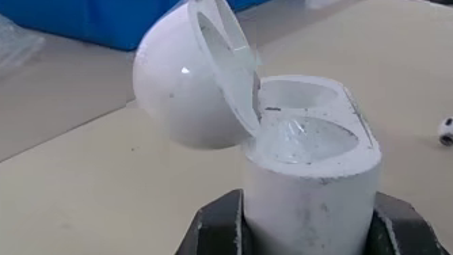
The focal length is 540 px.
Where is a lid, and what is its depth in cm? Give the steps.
Location: (194, 68)
Opposite edges: (162, 18), (236, 143)
Apparent span = √((236 - 162)² + (143 - 18)²) = 145 px
True span ≈ 2.1 cm
Distance = focal length · true span / apparent span = 540 · 2.1 / 145 = 7.8 cm
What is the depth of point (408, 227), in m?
0.078
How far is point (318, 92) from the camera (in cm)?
9.4
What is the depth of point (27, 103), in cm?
33.5
